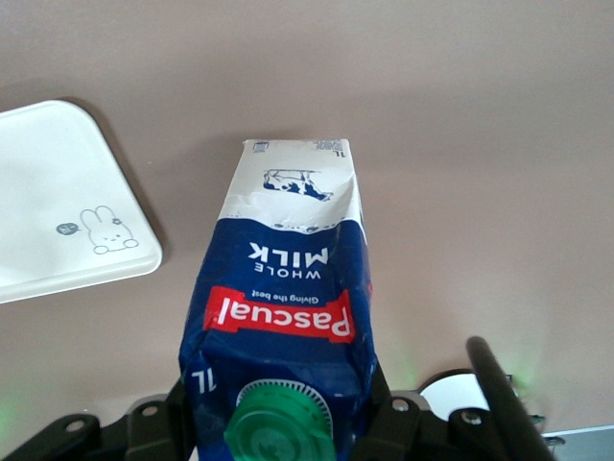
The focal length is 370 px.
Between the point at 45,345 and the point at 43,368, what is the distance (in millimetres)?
59

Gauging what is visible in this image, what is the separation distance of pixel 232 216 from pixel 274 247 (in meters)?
0.030

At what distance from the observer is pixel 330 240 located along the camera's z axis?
0.564ft

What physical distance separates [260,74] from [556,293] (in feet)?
1.587

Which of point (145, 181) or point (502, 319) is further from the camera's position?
point (502, 319)

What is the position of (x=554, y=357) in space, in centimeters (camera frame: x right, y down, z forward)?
(39.1, 20.0, 58.5)

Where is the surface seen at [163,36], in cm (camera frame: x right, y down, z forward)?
(-13.5, -18.0, 34.0)

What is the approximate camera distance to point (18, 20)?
332 millimetres

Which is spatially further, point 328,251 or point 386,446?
point 328,251

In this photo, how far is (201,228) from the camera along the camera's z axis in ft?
1.475

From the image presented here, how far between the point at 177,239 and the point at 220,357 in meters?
0.364

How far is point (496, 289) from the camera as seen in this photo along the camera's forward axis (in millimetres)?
507

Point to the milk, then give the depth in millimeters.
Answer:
(287, 279), 151 millimeters

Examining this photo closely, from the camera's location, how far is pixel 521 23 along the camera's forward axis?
1.106 feet

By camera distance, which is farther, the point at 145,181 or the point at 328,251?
the point at 145,181

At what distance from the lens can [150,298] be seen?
1.670 ft

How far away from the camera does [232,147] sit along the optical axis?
1.303ft

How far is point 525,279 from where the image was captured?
19.64 inches
